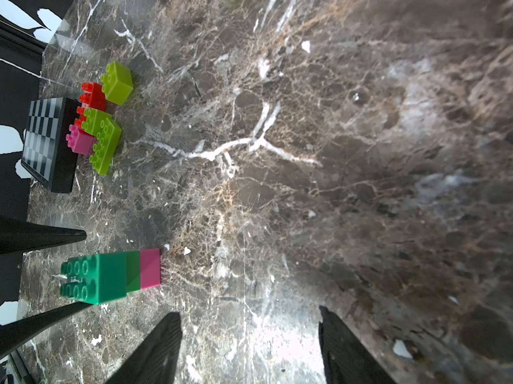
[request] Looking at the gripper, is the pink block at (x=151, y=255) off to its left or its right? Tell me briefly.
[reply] Left, that's it.
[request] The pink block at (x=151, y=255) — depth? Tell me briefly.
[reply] 19.6 cm or so.
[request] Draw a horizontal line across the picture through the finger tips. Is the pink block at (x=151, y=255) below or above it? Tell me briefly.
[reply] The pink block at (x=151, y=255) appears above the finger tips in the picture.
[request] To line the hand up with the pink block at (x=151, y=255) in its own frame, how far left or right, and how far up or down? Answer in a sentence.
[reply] Aligning the claw with the pink block at (x=151, y=255) in the end effector's frame takes 8.9 cm to the left and 4.3 cm down.
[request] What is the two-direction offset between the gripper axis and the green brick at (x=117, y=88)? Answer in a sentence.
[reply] It's 16.0 cm to the left and 8.2 cm up in the gripper's frame.
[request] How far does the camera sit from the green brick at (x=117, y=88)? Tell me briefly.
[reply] Somewhere near 25.8 cm.
